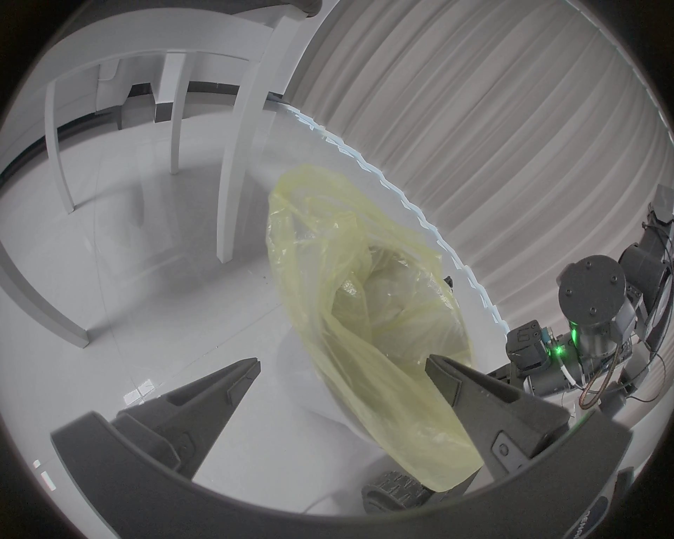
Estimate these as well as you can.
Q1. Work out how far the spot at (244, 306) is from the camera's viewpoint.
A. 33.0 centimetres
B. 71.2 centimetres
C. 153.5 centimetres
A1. A

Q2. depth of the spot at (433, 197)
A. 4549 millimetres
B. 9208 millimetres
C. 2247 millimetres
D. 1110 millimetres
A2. D

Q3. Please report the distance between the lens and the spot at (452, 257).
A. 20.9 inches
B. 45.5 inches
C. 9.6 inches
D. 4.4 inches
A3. B

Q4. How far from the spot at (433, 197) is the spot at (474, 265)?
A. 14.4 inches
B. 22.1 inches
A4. B

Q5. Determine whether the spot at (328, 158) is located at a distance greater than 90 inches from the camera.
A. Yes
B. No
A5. B

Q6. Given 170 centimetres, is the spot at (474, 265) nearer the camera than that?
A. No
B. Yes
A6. B

